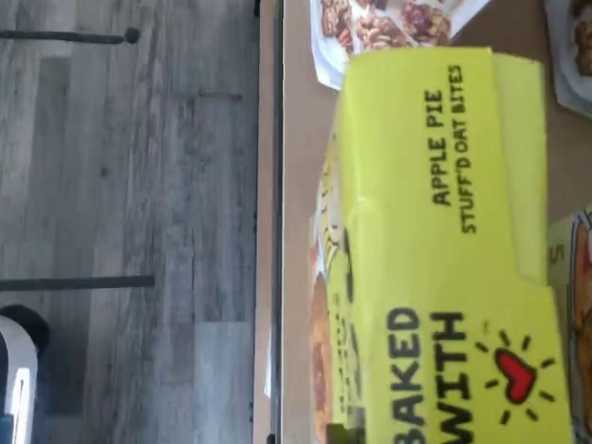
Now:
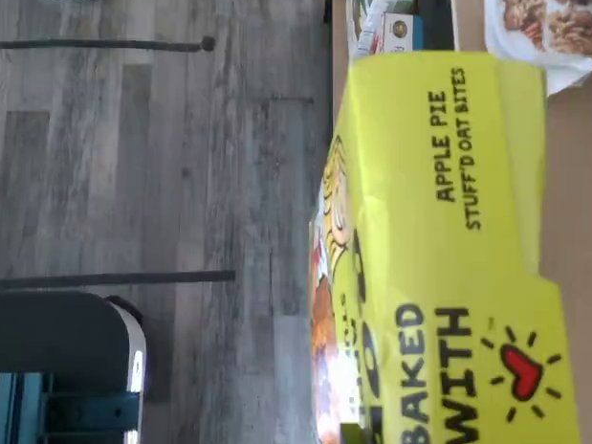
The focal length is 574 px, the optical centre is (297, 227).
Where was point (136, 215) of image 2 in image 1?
[50, 217]
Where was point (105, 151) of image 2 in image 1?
[19, 149]
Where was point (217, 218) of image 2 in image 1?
[137, 220]
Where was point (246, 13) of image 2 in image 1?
[173, 5]
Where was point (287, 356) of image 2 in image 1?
[208, 365]
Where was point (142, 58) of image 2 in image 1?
[61, 51]
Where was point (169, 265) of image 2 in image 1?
[85, 270]
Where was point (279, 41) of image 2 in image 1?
[208, 35]
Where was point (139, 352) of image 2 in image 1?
[24, 369]
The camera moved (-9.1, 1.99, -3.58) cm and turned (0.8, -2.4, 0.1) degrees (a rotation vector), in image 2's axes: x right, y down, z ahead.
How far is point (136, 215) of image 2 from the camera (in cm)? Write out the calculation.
Same point in image 1: (50, 217)
Lens distortion: small
Without the rotation = (50, 217) rotated by (-0.8, 2.4, -0.1) degrees = (78, 226)
Shift in x = 78 - 136 = -58 px
Pixels from centre = 78 - 297 = -219 px
Depth = (focal length * move right - pixels from centre * move ahead) / shift = (574 * (-9.1) - (-219) * (-3.58)) / (-58) = (-5223.4 - 784.02) / (-58) = -6007.42 / (-58) = 103.6 cm
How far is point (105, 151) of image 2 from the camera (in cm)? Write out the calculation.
Same point in image 1: (19, 149)
Lens distortion: small
Without the rotation = (19, 149) rotated by (-0.8, 2.4, -0.1) degrees = (48, 159)
Shift in x = 48 - 105 = -57 px
Pixels from centre = 48 - 297 = -249 px
Depth = (focal length * move right - pixels from centre * move ahead) / shift = (574 * (-9.1) - (-249) * (-3.58)) / (-57) = (-5223.4 - 891.42) / (-57) = -6114.82 / (-57) = 107.3 cm
